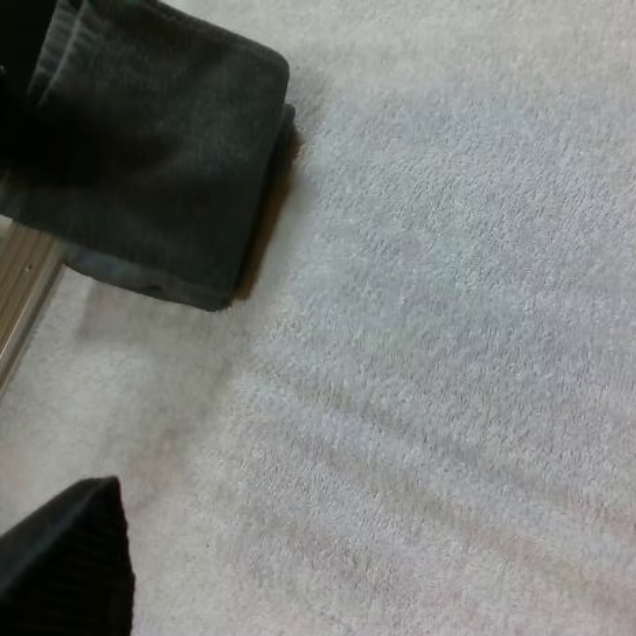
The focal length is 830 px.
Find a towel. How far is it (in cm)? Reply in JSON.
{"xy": [170, 101], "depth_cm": 48.7}
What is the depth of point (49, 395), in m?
0.607
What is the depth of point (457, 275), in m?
0.450
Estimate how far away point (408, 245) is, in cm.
47.7
